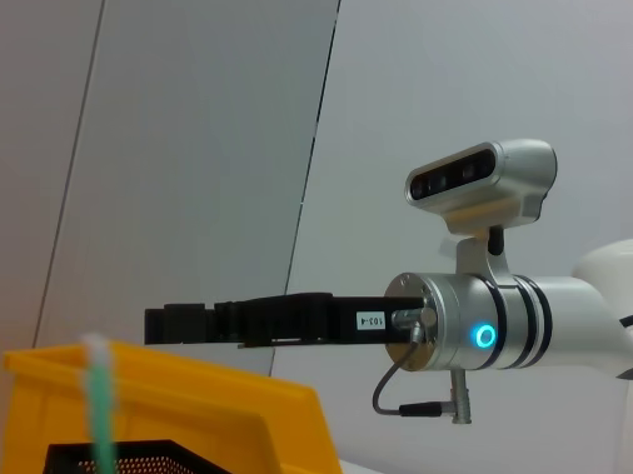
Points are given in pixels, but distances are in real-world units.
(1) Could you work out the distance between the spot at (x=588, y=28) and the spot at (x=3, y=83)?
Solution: I get 61.8 cm.
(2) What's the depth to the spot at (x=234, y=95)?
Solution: Roughly 78.3 cm from the viewpoint.
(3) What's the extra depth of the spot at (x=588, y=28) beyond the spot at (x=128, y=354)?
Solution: Depth difference is 23.2 cm.
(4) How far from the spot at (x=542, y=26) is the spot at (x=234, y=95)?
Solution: I'd say 35.7 cm.
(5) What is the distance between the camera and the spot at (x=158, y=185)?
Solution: Around 69.4 cm.
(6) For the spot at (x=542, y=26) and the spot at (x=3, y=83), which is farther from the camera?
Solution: It would be the spot at (x=542, y=26).
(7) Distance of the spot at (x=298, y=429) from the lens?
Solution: Looks like 57.7 cm.
